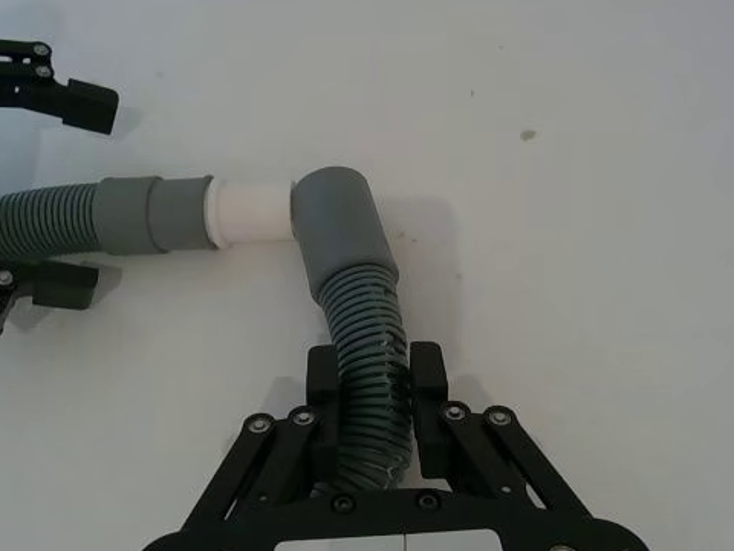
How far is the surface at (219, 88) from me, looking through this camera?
241 mm
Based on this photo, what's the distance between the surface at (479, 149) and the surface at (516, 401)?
92 mm
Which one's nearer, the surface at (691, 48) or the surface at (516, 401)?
the surface at (516, 401)
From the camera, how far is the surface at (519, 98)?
228 mm
